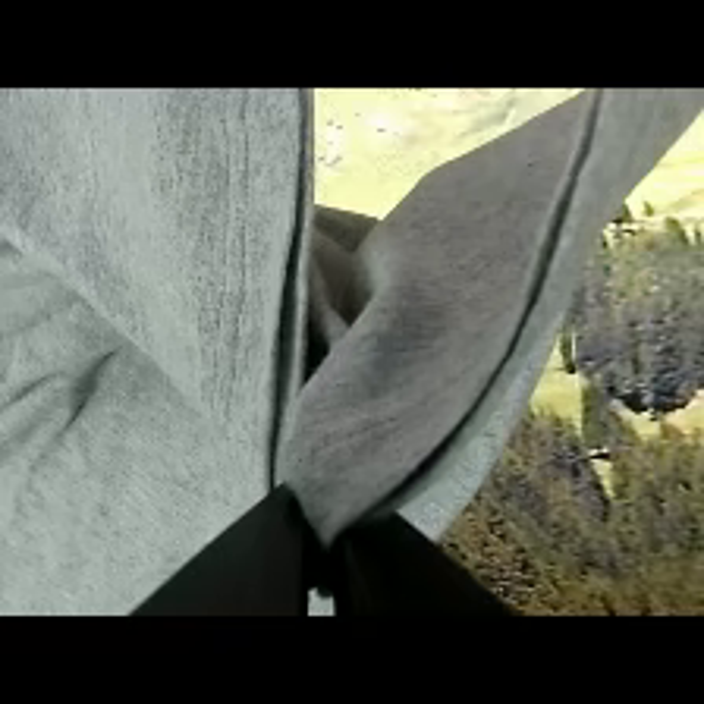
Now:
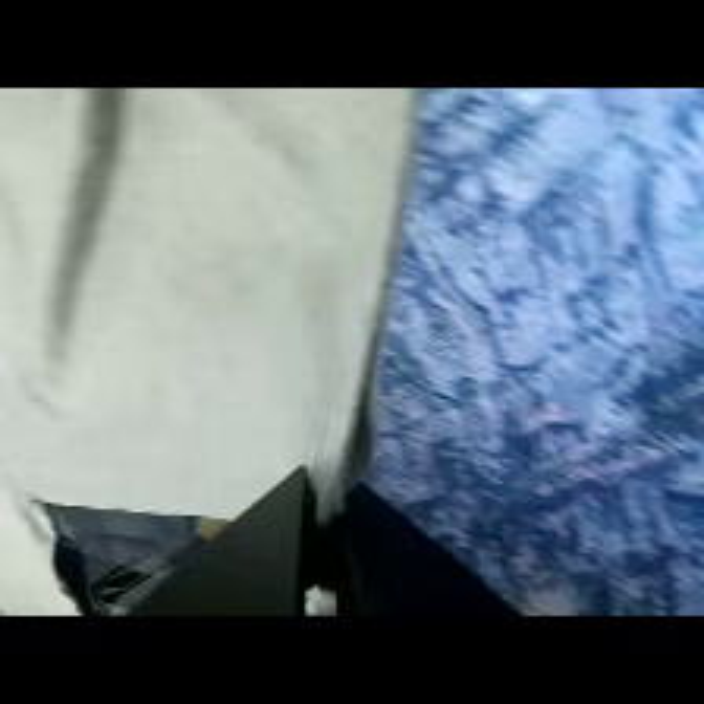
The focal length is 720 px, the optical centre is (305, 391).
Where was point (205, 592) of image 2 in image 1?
on the gripper
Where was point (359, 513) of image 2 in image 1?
on the gripper
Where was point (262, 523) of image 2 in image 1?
on the gripper
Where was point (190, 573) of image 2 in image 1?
on the gripper
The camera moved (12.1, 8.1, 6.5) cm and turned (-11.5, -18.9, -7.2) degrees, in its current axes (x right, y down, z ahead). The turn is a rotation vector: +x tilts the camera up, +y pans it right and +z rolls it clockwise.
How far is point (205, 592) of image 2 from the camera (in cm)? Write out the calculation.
Same point in image 1: it moves with the camera, so can't triangulate
Estimated depth ~ 13.1 cm
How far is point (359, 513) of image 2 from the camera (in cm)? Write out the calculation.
Same point in image 1: it moves with the camera, so can't triangulate
Estimated depth ~ 16.4 cm
